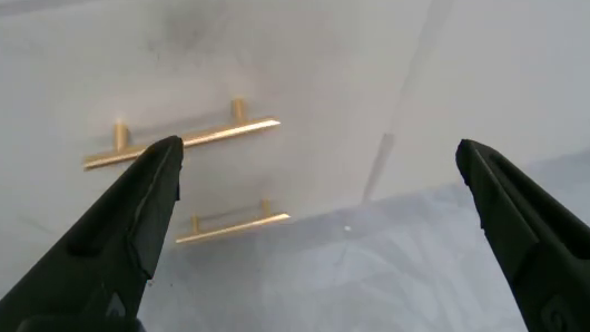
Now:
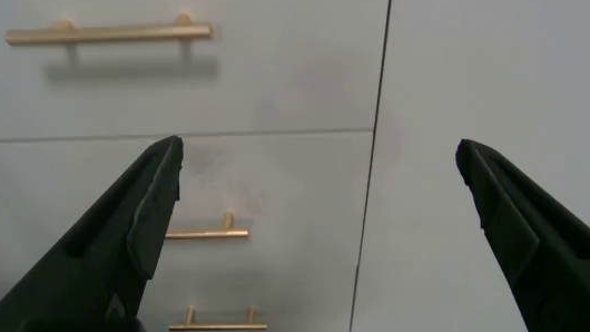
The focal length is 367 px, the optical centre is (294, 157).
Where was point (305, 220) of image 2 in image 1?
[330, 95]
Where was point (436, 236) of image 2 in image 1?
[460, 89]
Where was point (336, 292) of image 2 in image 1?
[351, 167]
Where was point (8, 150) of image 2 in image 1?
out of view
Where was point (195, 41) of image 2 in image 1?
out of view
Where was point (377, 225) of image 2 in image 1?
[406, 87]
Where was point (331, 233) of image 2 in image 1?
[355, 106]
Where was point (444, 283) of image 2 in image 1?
[453, 136]
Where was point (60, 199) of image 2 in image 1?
[15, 129]
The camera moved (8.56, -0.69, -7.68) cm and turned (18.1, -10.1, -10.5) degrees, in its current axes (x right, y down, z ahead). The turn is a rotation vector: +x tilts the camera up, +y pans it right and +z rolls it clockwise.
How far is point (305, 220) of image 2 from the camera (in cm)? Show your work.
In image 1: (330, 95)
Lens distortion: small
Without the rotation = (330, 95) rotated by (-18.1, 10.1, 10.5) degrees = (398, 226)
Shift in x = 398 - 305 = 93 px
Pixels from centre = 398 - 294 = 104 px
Depth = (focal length * move right - pixels from centre * move ahead) / shift = (367 * 8.56 - 104 * (-7.68)) / 93 = (3141.52 - (-798.72)) / 93 = 3940.24 / 93 = 42.4 cm
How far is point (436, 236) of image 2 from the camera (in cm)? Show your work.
In image 1: (460, 89)
Lens distortion: small
Without the rotation = (460, 89) rotated by (-18.1, 10.1, 10.5) degrees = (547, 246)
Shift in x = 547 - 436 = 111 px
Pixels from centre = 547 - 294 = 253 px
Depth = (focal length * move right - pixels from centre * move ahead) / shift = (367 * 8.56 - 253 * (-7.68)) / 111 = (3141.52 - (-1943.04)) / 111 = 5084.56 / 111 = 45.8 cm
